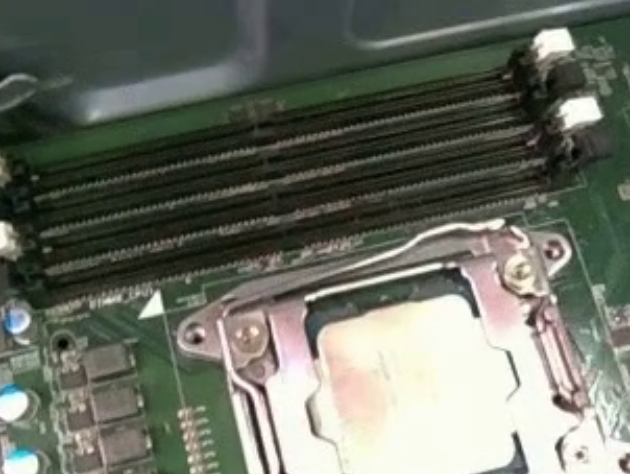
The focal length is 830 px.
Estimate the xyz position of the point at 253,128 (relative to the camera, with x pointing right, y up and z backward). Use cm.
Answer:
(-1.6, 2.8, -21.9)

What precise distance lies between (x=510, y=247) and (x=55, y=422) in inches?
4.73

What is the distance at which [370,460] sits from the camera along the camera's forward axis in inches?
7.36

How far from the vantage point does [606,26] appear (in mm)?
242

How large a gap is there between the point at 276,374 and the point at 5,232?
0.071 m

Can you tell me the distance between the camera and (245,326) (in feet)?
0.649

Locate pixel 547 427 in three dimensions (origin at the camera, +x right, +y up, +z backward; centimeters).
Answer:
(5.5, -4.5, -19.3)

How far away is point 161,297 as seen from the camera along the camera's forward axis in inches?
8.12

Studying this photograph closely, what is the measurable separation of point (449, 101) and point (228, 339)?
0.088m

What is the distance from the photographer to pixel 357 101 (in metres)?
0.224

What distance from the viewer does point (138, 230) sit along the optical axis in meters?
0.209

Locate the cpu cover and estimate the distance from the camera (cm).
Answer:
(263,399), 19.4 cm

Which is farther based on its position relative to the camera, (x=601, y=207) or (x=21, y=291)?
(x=601, y=207)

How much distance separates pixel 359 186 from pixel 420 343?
0.147 feet

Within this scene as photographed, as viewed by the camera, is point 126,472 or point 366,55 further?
point 366,55

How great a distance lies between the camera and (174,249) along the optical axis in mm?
208

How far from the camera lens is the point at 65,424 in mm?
194
